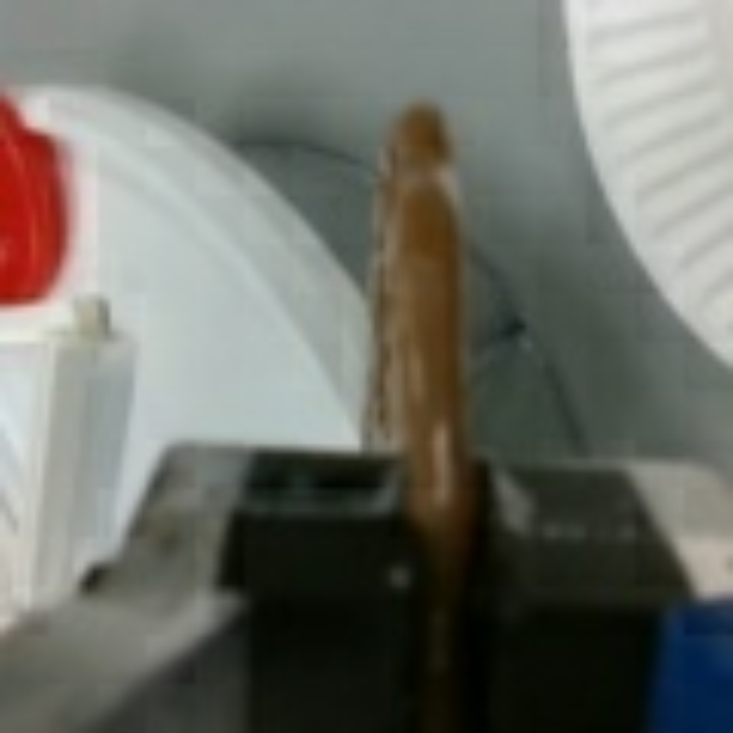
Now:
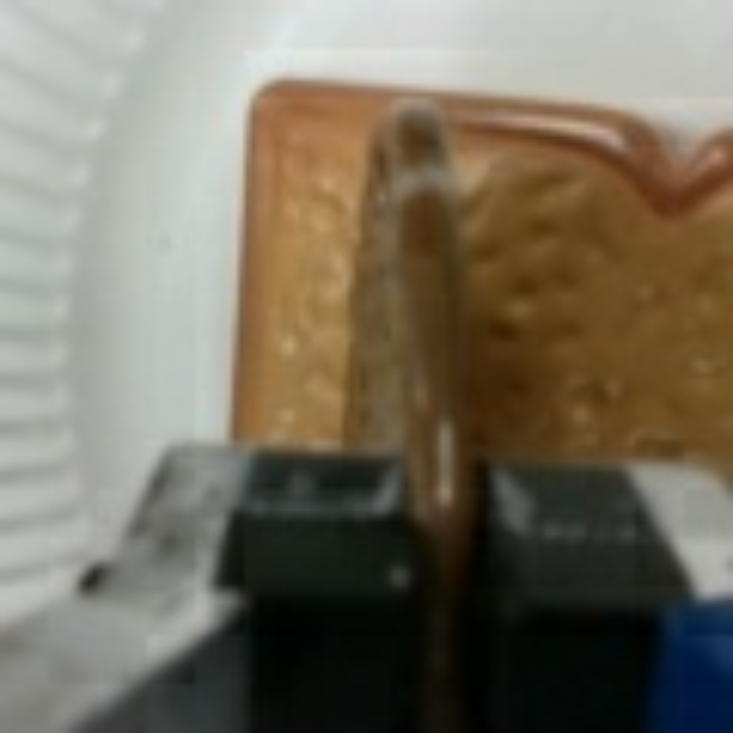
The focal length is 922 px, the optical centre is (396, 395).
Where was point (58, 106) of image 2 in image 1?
out of view
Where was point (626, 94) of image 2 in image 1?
out of view
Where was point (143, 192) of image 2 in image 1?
out of view
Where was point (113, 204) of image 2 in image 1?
out of view
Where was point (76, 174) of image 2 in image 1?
out of view
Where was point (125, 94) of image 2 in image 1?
out of view
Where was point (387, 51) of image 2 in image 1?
out of view
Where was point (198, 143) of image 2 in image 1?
out of view
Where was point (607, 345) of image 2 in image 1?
out of view
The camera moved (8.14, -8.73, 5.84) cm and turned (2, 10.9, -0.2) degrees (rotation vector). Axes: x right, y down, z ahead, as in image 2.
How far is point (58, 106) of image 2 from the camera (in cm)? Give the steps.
Same point in image 1: out of view, so can't triangulate
Depth: about 14.0 cm
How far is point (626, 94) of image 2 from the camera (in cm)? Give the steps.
Same point in image 1: out of view, so can't triangulate
Depth: about 11.2 cm
